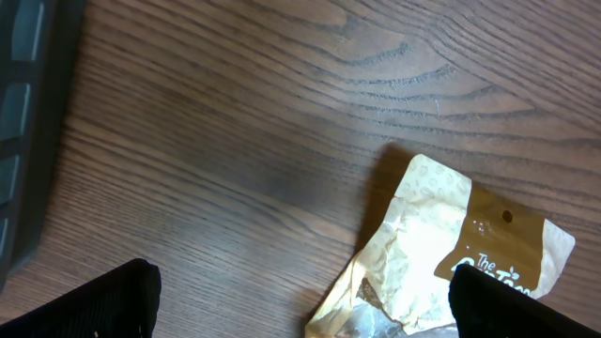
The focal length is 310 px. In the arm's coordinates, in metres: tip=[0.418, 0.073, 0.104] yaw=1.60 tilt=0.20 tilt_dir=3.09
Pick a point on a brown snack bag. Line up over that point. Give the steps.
Brown snack bag: at (452, 225)
Where the gripper would land: (297, 178)
Gap right in the picture ≈ 0.089 m
Gap up in the picture ≈ -0.017 m
Picture right, in the arm's axes = (cos(yaw), sin(yaw)) = (cos(1.60), sin(1.60)) = (-0.029, 1.000)
Picture up, in the arm's axes = (-sin(yaw), cos(yaw)) = (-1.000, -0.029)
Move = gap right * picture right + gap up * picture up = 0.089 * (-0.029, 1.000) + (-0.017) * (-1.000, -0.029) = (0.014, 0.089) m
Target = tip + move = (0.418, 0.073) + (0.014, 0.089) = (0.432, 0.162) m
Distance to move = sqrt(0.014^2 + 0.089^2) = 0.090 m
Lined up to begin with (within 0.02 m)? 0.090 >= 0.02, so no
